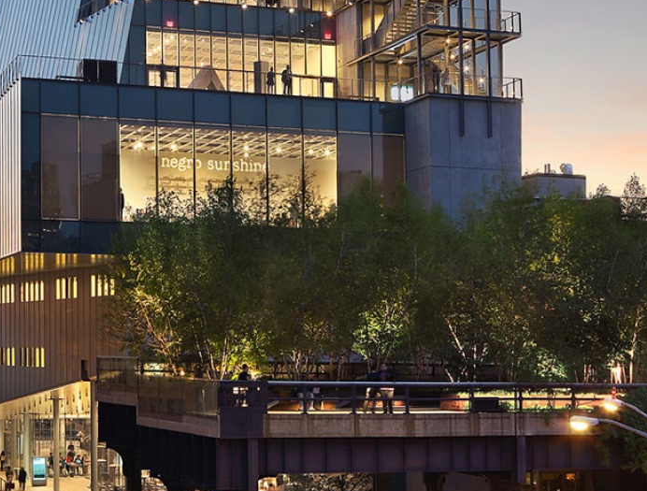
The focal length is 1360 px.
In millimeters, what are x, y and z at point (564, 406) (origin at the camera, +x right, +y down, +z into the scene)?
(7908, 5284, 44453)

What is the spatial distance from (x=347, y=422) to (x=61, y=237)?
35650 mm

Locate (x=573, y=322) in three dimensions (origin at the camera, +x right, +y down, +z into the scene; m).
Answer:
(10.22, 3.13, 55.24)

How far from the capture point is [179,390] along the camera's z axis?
4332 centimetres

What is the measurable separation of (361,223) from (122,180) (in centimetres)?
1973

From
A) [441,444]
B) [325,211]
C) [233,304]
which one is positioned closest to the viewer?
[441,444]

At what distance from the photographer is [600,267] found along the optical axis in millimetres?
56116

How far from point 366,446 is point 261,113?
3946cm

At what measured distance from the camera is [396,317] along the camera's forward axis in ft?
190

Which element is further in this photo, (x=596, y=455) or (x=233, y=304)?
(x=233, y=304)

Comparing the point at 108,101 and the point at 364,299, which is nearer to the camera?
the point at 364,299

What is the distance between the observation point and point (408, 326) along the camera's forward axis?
57919mm

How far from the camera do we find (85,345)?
255ft

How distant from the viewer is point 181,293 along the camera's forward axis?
191ft

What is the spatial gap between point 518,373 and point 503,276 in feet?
13.1

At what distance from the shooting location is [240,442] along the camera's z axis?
40.5 m

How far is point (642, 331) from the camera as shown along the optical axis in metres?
57.3

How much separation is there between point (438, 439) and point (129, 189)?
3628 cm

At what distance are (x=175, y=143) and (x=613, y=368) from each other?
2955cm

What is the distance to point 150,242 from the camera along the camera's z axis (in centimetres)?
5978

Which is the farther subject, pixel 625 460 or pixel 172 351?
pixel 172 351

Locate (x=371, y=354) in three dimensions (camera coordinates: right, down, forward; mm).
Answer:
(2115, 4791, 59633)

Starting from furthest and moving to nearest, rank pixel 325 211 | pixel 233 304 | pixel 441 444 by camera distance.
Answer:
pixel 325 211 > pixel 233 304 > pixel 441 444
